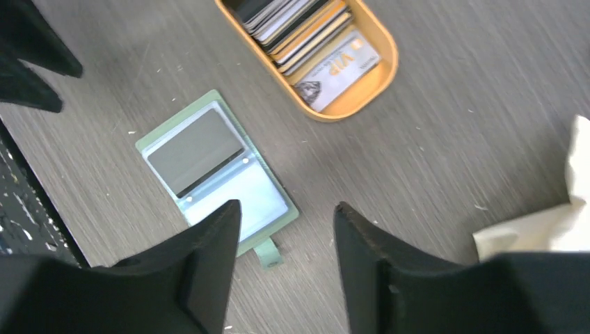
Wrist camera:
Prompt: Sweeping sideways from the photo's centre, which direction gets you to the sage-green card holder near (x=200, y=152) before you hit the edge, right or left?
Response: left

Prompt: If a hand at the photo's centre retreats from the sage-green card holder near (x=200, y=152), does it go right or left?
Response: right

